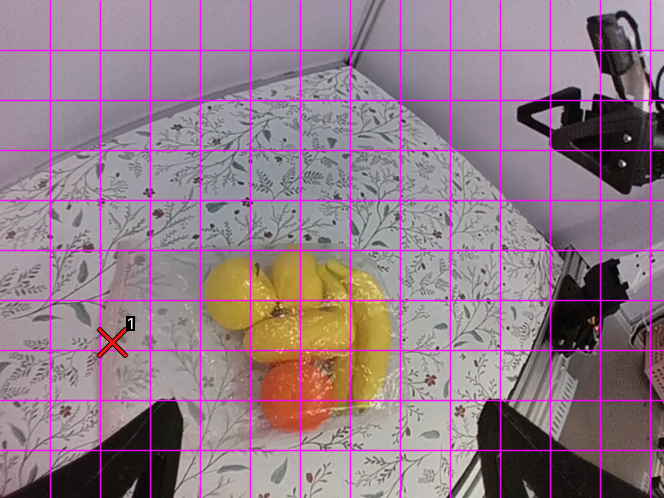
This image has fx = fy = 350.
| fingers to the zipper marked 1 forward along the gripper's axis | 18.9 cm |
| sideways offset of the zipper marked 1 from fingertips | 24.0 cm to the left |
